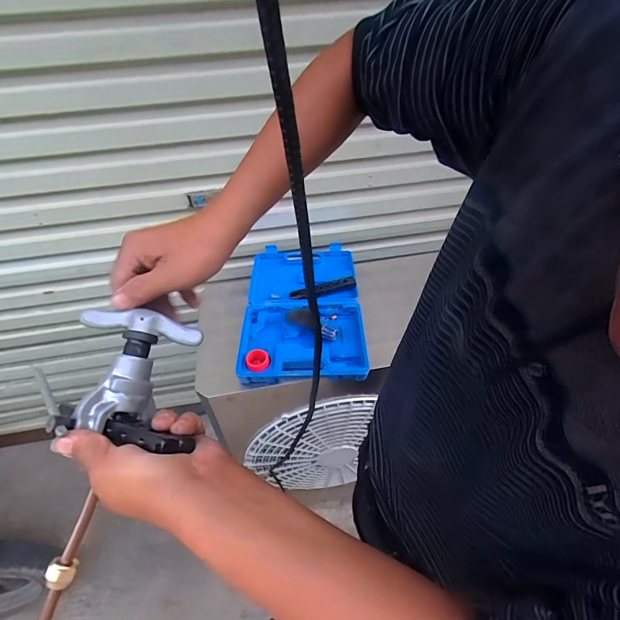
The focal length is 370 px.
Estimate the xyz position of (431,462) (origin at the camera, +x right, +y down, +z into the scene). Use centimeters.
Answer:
(12.0, 15.0, 36.5)

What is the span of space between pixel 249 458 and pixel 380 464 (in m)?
0.61

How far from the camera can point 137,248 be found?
0.34 metres

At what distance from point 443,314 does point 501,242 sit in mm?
74

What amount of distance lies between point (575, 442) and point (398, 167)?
0.96 m

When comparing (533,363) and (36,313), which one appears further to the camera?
(36,313)

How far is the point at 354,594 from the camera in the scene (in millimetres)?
247

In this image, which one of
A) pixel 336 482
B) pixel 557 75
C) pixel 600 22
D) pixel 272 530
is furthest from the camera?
pixel 336 482

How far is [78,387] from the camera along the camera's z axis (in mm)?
1514

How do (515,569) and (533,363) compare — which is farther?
(515,569)

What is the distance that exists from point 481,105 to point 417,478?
1.145 ft

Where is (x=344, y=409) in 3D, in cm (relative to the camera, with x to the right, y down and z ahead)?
(8.5, 24.3, 90.2)

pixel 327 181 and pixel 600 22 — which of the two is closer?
pixel 600 22

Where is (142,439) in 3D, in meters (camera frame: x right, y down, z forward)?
(-0.130, 0.101, 0.287)

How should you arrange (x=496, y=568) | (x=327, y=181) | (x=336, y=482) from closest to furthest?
(x=496, y=568)
(x=327, y=181)
(x=336, y=482)

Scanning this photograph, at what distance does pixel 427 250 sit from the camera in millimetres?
1240

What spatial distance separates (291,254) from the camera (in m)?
1.10

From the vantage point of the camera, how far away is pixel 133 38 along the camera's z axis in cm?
71.5

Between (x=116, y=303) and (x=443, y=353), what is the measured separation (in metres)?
0.30

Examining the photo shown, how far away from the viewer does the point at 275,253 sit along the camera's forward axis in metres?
1.11

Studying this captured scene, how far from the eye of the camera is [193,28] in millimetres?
666

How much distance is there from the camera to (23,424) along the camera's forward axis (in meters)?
1.55

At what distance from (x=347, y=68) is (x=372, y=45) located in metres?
0.03
